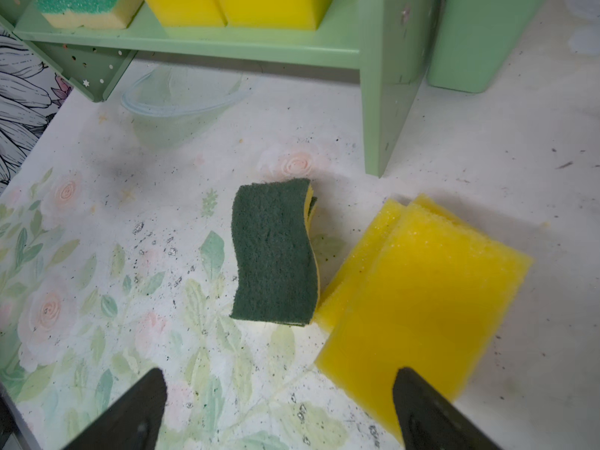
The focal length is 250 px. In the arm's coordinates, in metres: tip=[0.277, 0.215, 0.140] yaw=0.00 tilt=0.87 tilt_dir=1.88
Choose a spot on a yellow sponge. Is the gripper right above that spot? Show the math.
Yellow sponge: pixel (430, 300)
Going straight down, the gripper lands at: (315, 364)
Error right in the picture ≈ 0.068 m
Error up in the picture ≈ 0.032 m
Picture right, in the arm's axes = (cos(yaw), sin(yaw)) = (cos(0.00), sin(0.00)) = (1.000, 0.000)
Picture up, in the arm's axes = (-sin(yaw), cos(yaw)) = (0.000, 1.000)
Move = error right * picture right + error up * picture up = 0.068 * (1.000, 0.000) + 0.032 * (0.000, 1.000) = (0.068, 0.032) m
Target = tip + move = (0.277, 0.215) + (0.068, 0.032) = (0.345, 0.247) m
Distance to move = sqrt(0.068^2 + 0.032^2) = 0.075 m
Lined up (within 0.02 m)? 0.075 >= 0.02, so no
